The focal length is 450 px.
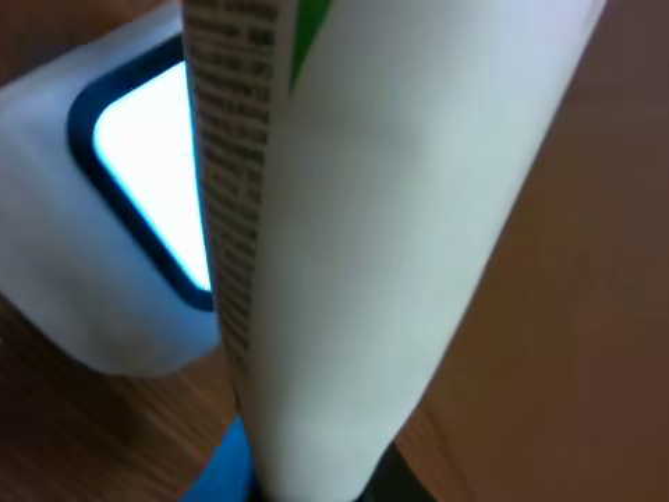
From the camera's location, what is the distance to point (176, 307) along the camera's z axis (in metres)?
0.127

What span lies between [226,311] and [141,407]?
5.69 inches

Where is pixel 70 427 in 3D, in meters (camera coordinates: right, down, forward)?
(-0.097, 0.065, 0.160)

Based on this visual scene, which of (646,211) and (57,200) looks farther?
(646,211)

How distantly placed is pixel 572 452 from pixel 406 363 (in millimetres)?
329

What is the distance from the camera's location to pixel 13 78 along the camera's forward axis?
0.148 metres

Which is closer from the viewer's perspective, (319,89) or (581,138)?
(319,89)

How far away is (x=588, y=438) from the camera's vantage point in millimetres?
307

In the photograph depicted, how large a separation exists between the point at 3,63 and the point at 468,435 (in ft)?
1.253

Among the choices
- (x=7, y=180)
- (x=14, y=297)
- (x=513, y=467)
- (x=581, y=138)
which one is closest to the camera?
(x=7, y=180)

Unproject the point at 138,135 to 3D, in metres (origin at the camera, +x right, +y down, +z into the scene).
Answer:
(-0.050, -0.030, 0.113)

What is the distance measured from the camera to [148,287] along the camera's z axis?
4.80 inches

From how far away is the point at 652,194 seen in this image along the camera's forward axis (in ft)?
0.635

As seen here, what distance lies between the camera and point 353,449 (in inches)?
2.59

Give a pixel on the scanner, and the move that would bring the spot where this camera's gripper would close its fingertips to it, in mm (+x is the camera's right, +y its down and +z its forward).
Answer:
(131, 155), offset (-46, -59, 18)

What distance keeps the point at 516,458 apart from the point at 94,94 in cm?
37.9

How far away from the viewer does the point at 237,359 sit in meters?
0.064

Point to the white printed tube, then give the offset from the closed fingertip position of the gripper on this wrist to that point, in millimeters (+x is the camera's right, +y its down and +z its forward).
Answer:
[381, 237], offset (11, -36, -42)

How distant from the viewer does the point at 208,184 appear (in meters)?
0.061
